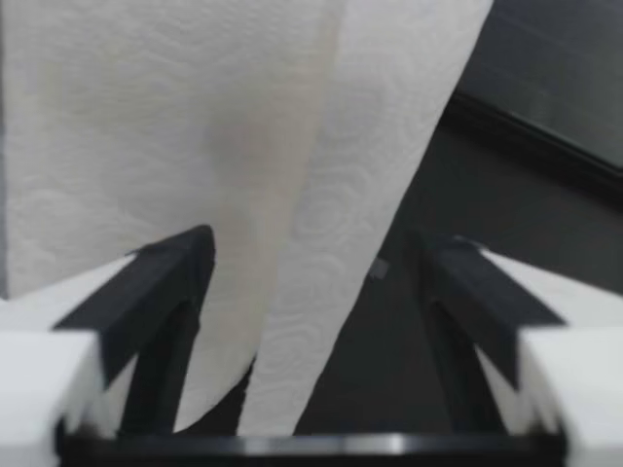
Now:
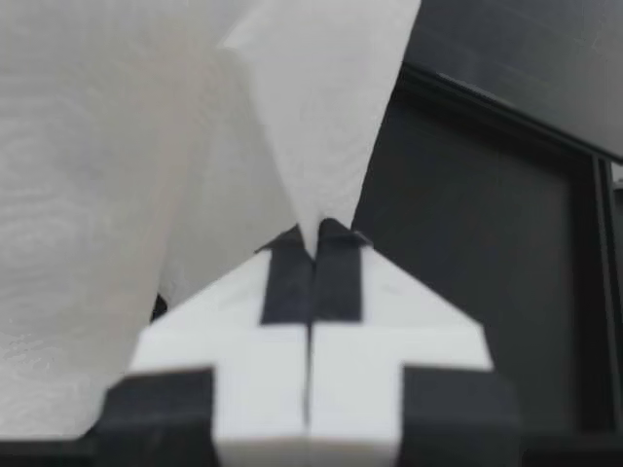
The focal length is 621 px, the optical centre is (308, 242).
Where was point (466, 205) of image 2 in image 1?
[534, 232]
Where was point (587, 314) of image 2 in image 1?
out of view
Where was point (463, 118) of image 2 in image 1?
[528, 154]
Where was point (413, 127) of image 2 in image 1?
[482, 160]
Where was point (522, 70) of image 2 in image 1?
[584, 112]
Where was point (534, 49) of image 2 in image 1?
[597, 93]
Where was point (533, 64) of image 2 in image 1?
[596, 107]
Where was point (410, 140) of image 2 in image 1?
[480, 171]
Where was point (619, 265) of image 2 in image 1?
out of view
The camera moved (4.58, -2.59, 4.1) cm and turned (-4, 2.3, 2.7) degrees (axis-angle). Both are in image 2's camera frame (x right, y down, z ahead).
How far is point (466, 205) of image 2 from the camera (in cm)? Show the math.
In image 1: (534, 232)
Lens distortion: small
Corrected for the turn = (534, 232) rotated by (4, -2.3, -2.7) degrees = (505, 179)
Shift in x = 505 − 466 = 39 px
Pixels from centre = 505 − 308 = 197 px
Depth = (focal length × move right − pixels from centre × move ahead) / shift = (621 × 4.58 − 197 × 4.1) / 39 = (2844.18 − 807.7) / 39 = 2036.48 / 39 = 52.2 cm
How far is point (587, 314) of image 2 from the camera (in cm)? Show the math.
In image 1: out of view, so can't triangulate
Estimated depth ≈ 47.8 cm
